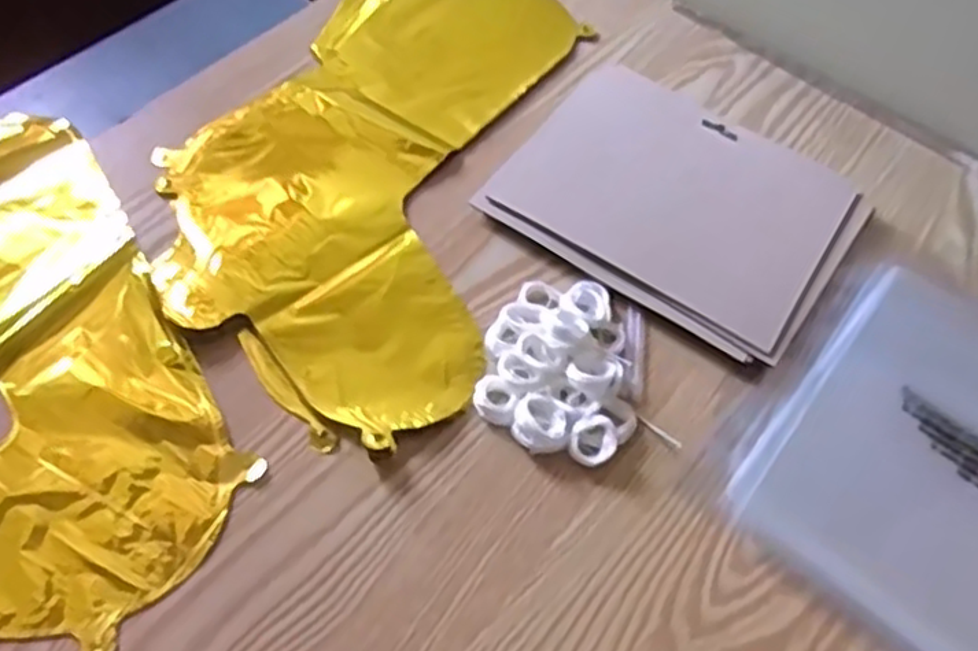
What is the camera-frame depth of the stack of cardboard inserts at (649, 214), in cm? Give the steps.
Edges: (544, 122), (827, 283)
Actual size across the line of sight ≈ 21.4 cm
Apparent size = sqrt((827 - 544)^2 + (283 - 122)^2) = 326 px
Focal length ≈ 850 px
Depth = focal length * actual size / apparent size = 850 * 21.4 / 326 = 55.8 cm
